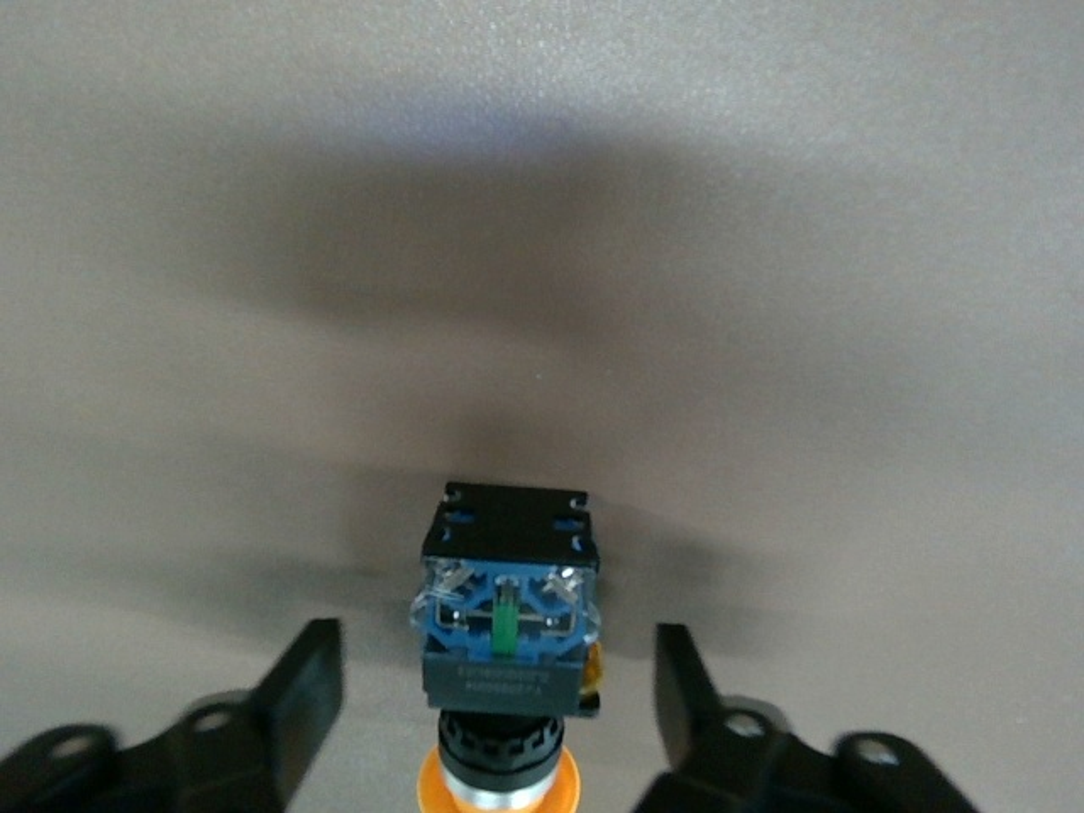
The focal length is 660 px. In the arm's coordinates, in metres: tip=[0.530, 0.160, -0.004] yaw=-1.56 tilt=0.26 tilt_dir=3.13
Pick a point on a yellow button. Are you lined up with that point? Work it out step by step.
Yellow button: at (505, 652)
Where the gripper would land: (503, 647)
Error right in the picture ≈ 0.002 m
Error up in the picture ≈ 0.025 m
Picture right, in the arm's axes = (cos(yaw), sin(yaw)) = (cos(-1.56), sin(-1.56)) = (0.011, -1.000)
Picture up, in the arm's axes = (-sin(yaw), cos(yaw)) = (1.000, 0.011)
Move = error right × picture right + error up × picture up = 0.002 × (0.011, -1.000) + 0.025 × (1.000, 0.011) = (0.025, -0.002) m
Goal = tip + move = (0.530, 0.160) + (0.025, -0.002) = (0.555, 0.158) m
Length of the move = √(0.025² + (-0.002)²) = 0.025 m
Lined up (within 0.02 m)? 0.025 ≥ 0.02, so no
